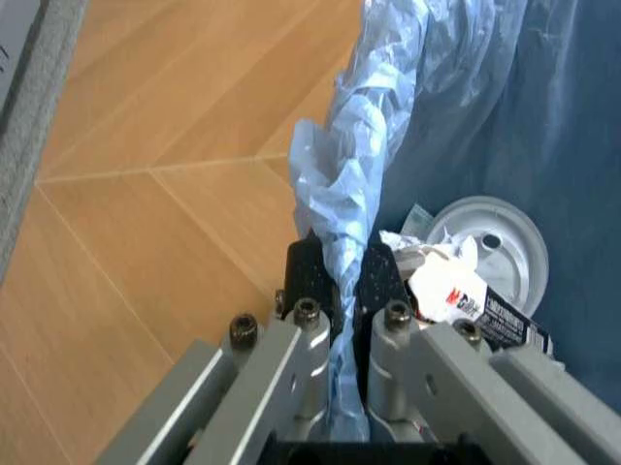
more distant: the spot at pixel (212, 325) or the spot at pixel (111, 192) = spot at pixel (111, 192)
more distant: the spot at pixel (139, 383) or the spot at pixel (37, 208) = spot at pixel (37, 208)
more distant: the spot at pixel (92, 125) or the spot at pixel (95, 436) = spot at pixel (92, 125)
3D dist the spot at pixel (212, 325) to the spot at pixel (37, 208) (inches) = 14.3
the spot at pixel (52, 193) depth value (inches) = 21.9
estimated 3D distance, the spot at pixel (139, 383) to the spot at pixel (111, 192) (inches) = 10.6
